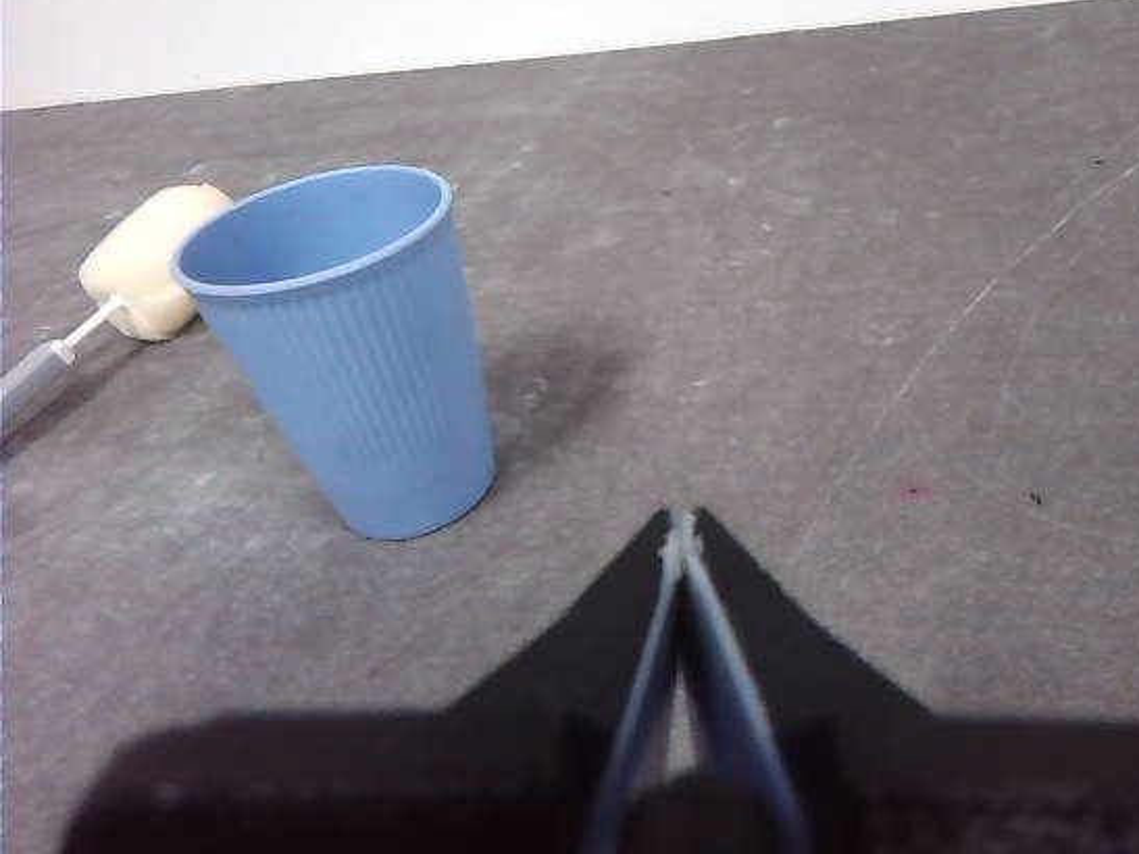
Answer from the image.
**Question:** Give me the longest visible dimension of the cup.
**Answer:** approximately 4.8 in

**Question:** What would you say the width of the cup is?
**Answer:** approximately 2.8 in

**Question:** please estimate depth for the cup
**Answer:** approximately 10.1 in

